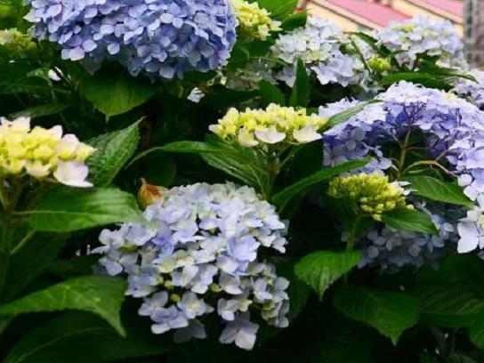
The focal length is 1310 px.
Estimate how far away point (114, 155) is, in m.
1.13
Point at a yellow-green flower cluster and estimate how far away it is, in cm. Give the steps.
Pixel: (269, 125)
Endpoints: (209, 127), (325, 123)
Span in the image = sqrt((325 - 209)^2 + (127 - 123)^2) = 116 px
Actual span: about 10.1 cm
Depth = focal length * actual span / span in the image = 1310 * 10.1 / 116 = 114.1 cm
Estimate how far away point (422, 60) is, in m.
1.34
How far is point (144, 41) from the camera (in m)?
1.16
